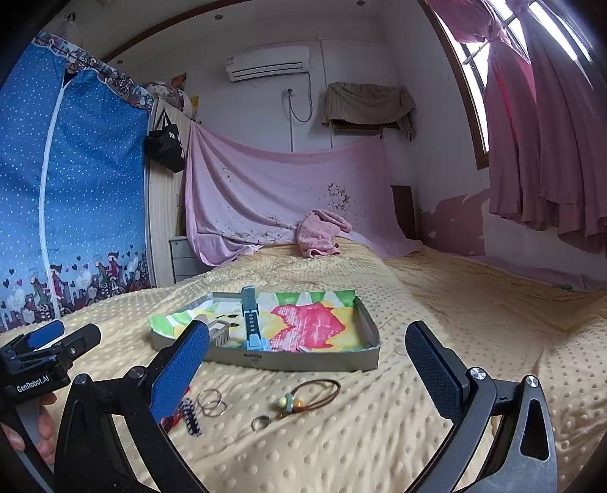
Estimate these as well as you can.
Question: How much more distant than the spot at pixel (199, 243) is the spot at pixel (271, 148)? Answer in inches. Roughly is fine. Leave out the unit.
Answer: 15

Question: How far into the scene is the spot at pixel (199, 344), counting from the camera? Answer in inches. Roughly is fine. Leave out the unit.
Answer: 4

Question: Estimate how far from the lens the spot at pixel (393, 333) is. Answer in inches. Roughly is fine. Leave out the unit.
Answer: 15

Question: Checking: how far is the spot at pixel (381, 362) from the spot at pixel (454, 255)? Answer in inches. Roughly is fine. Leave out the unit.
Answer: 47

